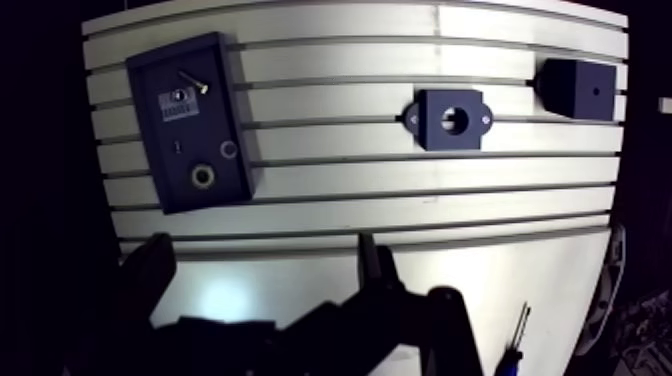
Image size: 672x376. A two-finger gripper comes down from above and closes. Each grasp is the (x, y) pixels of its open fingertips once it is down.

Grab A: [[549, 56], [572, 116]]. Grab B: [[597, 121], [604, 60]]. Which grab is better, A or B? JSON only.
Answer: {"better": "B", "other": "finger_hits_object"}

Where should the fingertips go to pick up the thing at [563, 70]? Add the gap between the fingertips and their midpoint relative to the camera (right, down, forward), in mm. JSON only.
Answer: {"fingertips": [[575, 121], [578, 55]], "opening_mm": 90, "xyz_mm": [322, -144, 413]}

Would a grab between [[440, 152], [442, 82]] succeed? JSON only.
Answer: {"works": true}

